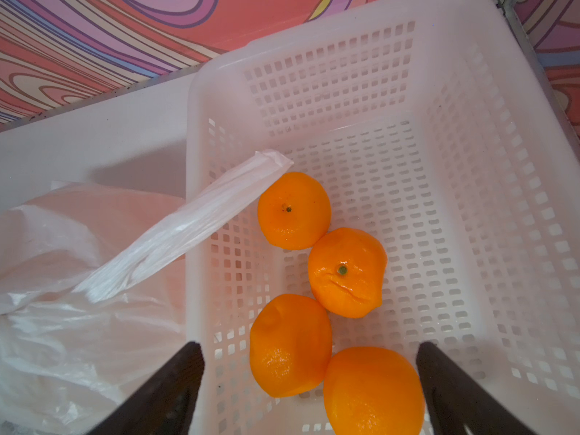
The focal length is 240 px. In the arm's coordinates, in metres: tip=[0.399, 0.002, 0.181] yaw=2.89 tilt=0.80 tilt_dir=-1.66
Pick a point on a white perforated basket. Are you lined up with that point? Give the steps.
White perforated basket: at (462, 189)
Where the gripper would land if lowered straight down: (333, 326)
Error right in the picture ≈ 0.128 m
Error up in the picture ≈ 0.120 m
Picture right, in the arm's axes = (cos(yaw), sin(yaw)) = (cos(2.89), sin(2.89)) = (-0.969, 0.249)
Picture up, in the arm's axes = (-sin(yaw), cos(yaw)) = (-0.249, -0.969)
Move = error right × picture right + error up × picture up = 0.128 × (-0.969, 0.249) + 0.120 × (-0.249, -0.969) = (-0.154, -0.084) m
Goal = tip + move = (0.399, 0.002) + (-0.154, -0.084) = (0.245, -0.082) m
Length of the move = √((-0.154)² + (-0.084)²) = 0.175 m
Lined up (within 0.02 m)? 0.175 ≥ 0.02, so no
